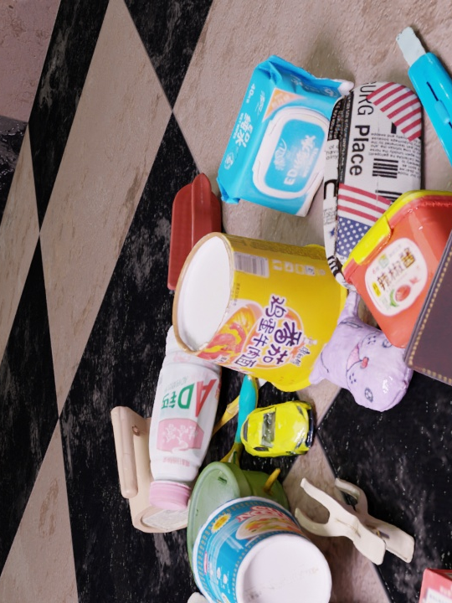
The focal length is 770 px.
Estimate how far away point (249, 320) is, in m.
0.628
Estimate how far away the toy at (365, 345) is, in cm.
58.6
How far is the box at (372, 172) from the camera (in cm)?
60.1
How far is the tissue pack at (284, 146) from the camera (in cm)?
71.0
